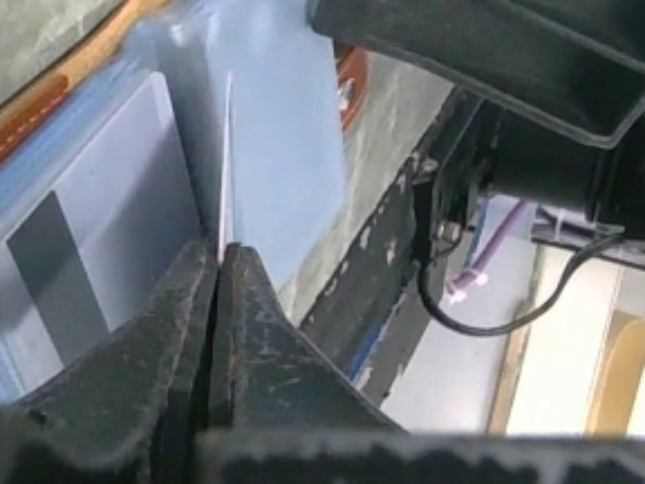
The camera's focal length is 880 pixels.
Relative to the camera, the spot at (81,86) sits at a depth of 15.4 centimeters.
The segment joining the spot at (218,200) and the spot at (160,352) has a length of 9.8 centimeters.
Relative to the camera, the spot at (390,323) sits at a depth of 40.0 centimeters.
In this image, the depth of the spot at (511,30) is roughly 21.1 centimeters.
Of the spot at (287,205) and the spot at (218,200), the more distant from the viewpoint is the spot at (287,205).
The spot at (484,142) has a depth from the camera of 45.1 centimeters.
